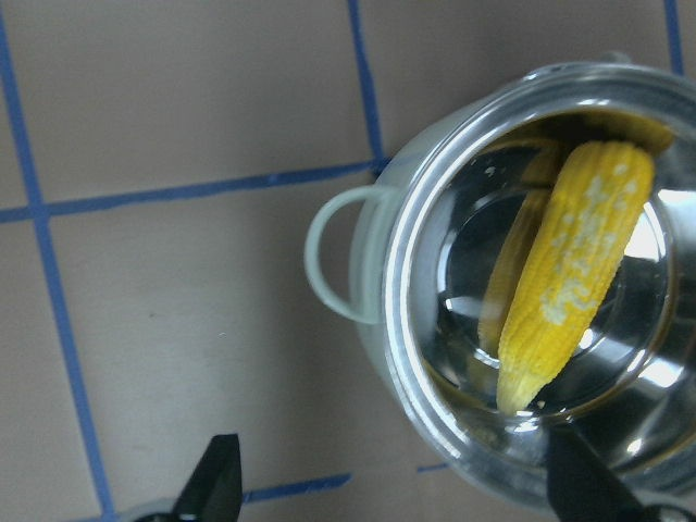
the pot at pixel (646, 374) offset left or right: 0.184 m right
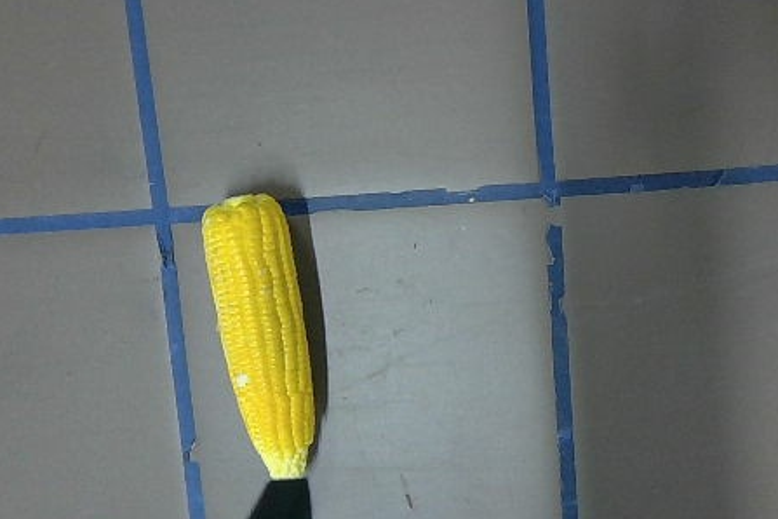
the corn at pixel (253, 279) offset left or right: 0.151 m left
